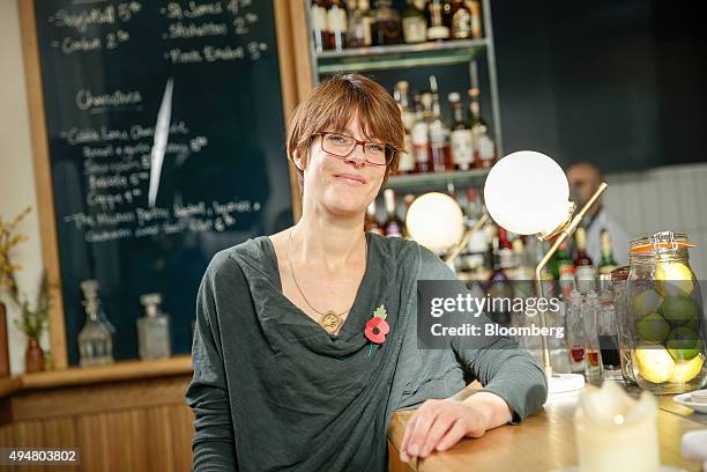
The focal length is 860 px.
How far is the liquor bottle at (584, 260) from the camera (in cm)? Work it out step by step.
Endpoints: (582, 227), (583, 295)
Real size ≈ 27.0 cm
Apparent size = √((583 - 582)² + (295 - 227)²) = 68 px
Depth = focal length · real size / apparent size = 860 · 27.0 / 68 = 341.5 cm
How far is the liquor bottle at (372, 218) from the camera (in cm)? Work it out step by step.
Endpoints: (373, 200), (382, 235)
Real size ≈ 14.3 cm
Apparent size = √((382 - 373)² + (235 - 200)²) = 36 px
Depth = focal length · real size / apparent size = 860 · 14.3 / 36 = 341.6 cm
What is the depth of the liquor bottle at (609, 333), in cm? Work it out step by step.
Endpoints: (602, 274), (612, 379)
Real size ≈ 22.0 cm
Apparent size = √((612 - 602)² + (379 - 274)²) = 105 px
Depth = focal length · real size / apparent size = 860 · 22.0 / 105 = 180.2 cm
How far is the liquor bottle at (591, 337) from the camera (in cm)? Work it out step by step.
Endpoints: (588, 290), (594, 385)
Real size ≈ 19.9 cm
Apparent size = √((594 - 588)² + (385 - 290)²) = 95 px
Depth = focal length · real size / apparent size = 860 · 19.9 / 95 = 180.1 cm
